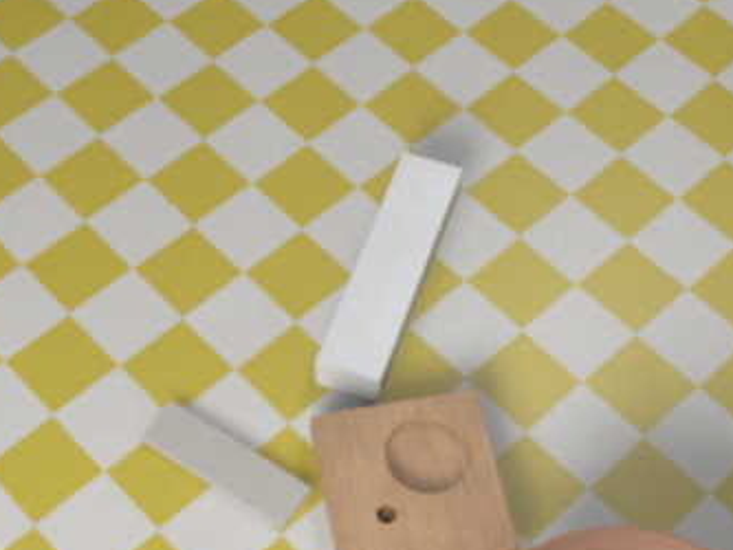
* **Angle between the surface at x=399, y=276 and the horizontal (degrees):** 0°
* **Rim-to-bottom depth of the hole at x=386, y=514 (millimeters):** 16mm
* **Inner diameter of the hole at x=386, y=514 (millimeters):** 9mm
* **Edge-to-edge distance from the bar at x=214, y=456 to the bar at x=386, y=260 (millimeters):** 48mm
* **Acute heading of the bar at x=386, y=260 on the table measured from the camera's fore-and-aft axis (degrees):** 17°
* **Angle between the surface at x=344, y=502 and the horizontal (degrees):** 0°
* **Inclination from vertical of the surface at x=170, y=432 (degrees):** 90°
